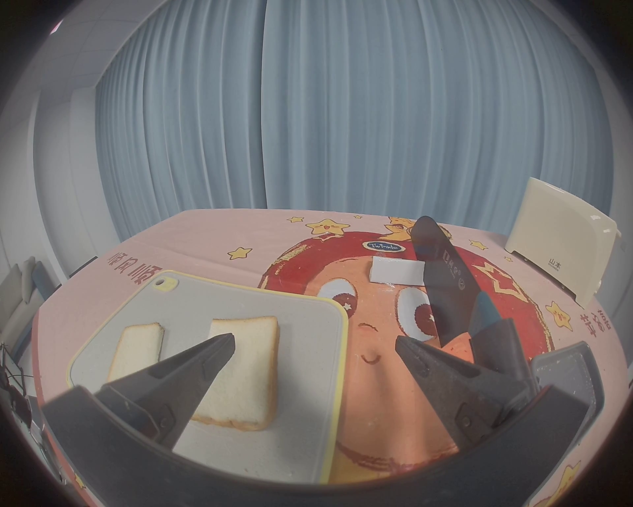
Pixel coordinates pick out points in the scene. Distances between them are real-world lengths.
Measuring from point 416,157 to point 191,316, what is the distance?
3.100 feet

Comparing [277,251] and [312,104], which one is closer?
[277,251]

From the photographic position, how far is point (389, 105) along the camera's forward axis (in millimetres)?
579

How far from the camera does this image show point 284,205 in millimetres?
946

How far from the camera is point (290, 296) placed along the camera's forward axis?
0.164 meters

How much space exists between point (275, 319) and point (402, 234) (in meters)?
0.266

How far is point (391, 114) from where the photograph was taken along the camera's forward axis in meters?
0.597

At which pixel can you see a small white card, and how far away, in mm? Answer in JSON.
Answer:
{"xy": [396, 270], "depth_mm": 175}

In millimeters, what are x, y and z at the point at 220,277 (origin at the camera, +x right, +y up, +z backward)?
(-118, -29, -193)

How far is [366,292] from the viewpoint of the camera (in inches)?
6.69

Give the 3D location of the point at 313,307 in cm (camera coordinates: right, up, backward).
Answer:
(-0.3, -4.8, -15.1)

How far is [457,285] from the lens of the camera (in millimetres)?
97

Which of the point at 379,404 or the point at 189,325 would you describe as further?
the point at 189,325

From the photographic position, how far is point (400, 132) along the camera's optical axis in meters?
0.632

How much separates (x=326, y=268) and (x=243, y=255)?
0.123 m

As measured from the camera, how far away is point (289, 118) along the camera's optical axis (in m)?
0.718

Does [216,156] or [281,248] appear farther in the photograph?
[216,156]

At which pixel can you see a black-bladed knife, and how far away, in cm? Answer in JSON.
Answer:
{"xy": [441, 277], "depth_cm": 12.4}

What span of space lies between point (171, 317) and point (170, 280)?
0.248ft
